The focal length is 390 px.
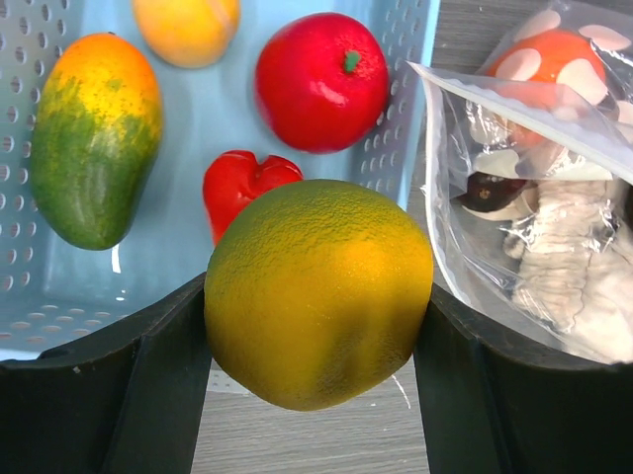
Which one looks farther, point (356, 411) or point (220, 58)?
point (356, 411)

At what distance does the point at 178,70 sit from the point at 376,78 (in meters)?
0.134

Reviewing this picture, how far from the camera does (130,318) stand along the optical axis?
97 mm

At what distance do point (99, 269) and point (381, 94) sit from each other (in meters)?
0.208

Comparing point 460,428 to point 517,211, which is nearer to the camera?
point 460,428

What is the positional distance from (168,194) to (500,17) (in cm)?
28.5

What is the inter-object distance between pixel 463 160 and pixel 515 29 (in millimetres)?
132

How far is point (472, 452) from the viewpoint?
0.084 meters

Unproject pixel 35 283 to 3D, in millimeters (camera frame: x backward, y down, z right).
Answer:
(-227, 27, -167)

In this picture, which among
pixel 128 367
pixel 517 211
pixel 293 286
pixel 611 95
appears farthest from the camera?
pixel 517 211

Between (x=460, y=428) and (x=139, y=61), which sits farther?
(x=139, y=61)

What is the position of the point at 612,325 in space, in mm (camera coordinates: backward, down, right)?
(-290, 66, 224)

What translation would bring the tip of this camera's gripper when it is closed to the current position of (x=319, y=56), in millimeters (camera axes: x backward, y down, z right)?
(-50, -111, 4)

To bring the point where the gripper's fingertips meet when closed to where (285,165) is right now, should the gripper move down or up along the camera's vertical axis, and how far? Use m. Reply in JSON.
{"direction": "up", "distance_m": 0.061}

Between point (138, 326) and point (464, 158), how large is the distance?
19.4cm

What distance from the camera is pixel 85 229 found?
19.7 cm

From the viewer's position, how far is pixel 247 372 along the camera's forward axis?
0.104m

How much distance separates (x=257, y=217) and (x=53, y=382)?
0.062 metres

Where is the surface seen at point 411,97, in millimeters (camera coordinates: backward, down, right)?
(-206, -76, 51)

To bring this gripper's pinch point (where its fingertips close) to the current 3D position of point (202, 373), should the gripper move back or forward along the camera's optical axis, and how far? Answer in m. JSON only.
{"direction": "back", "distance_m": 0.024}

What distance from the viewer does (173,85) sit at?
254 millimetres

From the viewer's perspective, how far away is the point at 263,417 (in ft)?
0.932

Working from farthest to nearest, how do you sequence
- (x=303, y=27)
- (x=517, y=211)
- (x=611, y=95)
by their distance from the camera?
(x=517, y=211), (x=611, y=95), (x=303, y=27)

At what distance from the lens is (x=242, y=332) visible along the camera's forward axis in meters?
0.101

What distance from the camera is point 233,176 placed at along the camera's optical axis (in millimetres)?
212

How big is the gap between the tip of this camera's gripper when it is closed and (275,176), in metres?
0.087

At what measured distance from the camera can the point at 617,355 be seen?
297 mm
